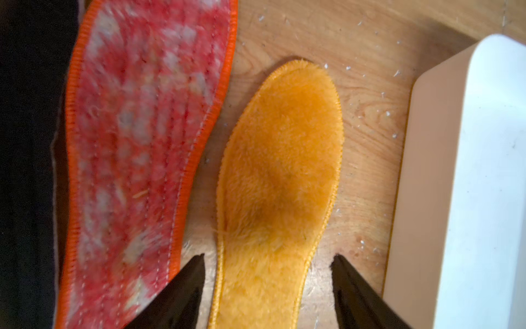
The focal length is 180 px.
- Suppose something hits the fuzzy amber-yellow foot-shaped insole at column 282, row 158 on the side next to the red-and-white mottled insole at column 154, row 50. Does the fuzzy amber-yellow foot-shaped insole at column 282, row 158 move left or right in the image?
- right
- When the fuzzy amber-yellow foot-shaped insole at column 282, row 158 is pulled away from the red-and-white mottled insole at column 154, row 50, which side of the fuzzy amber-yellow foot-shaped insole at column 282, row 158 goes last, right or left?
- left
